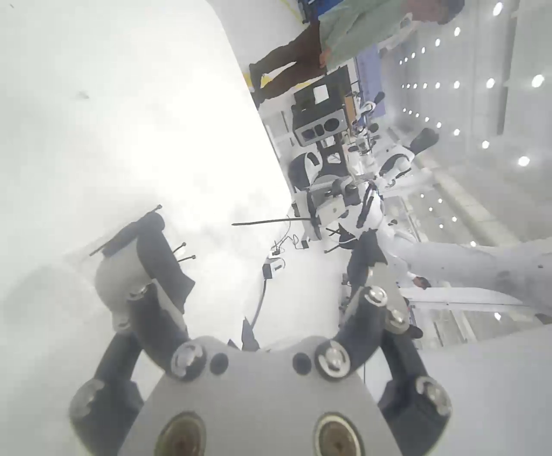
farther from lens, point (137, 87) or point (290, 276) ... point (290, 276)
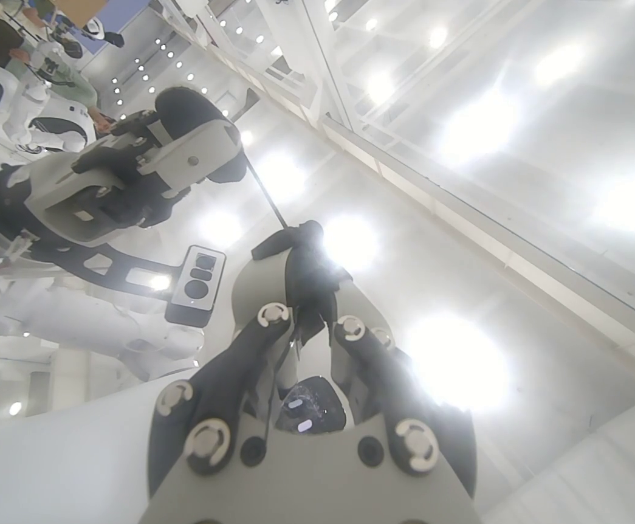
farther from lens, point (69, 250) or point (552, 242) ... point (552, 242)
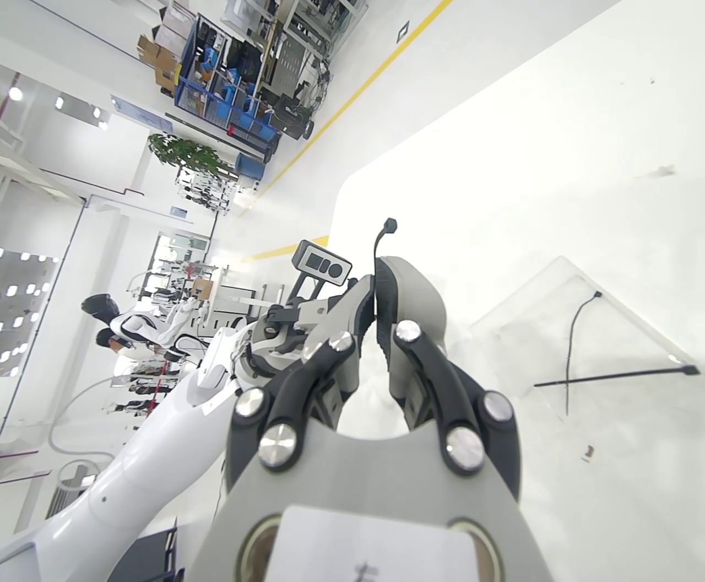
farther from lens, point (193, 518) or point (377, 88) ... point (193, 518)
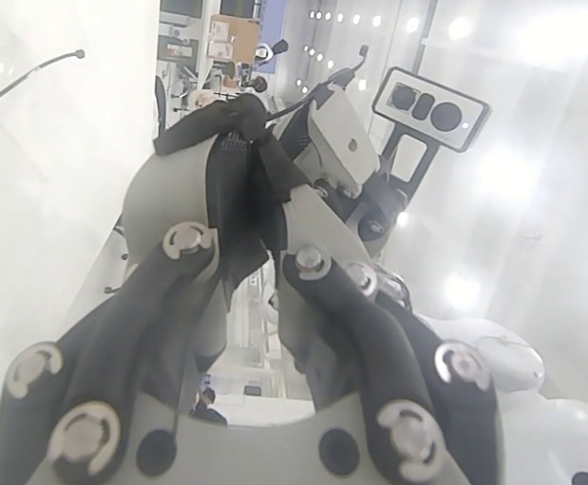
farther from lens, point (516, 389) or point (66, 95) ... point (516, 389)
